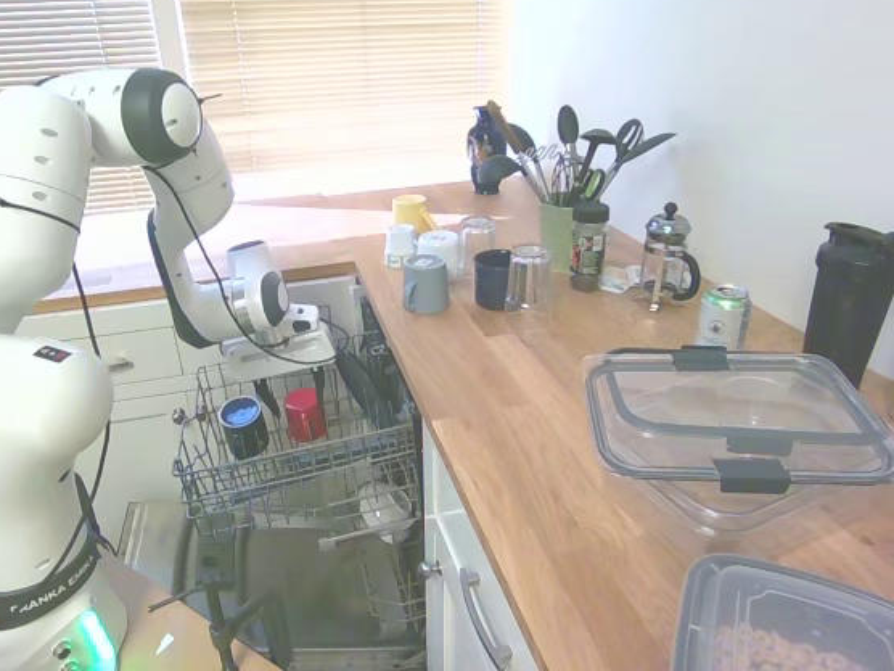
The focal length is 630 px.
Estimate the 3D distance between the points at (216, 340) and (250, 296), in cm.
9.6
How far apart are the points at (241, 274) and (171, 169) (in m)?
0.258
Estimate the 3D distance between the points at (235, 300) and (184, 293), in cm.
7.8
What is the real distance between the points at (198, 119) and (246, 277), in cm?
35.8
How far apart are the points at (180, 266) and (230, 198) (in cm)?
14.5
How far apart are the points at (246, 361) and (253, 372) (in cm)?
2.5
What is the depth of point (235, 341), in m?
1.154
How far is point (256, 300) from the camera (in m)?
0.988
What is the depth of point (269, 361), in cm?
115.6
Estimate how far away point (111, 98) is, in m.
0.662
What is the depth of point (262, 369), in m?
1.161
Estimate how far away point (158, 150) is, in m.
0.674
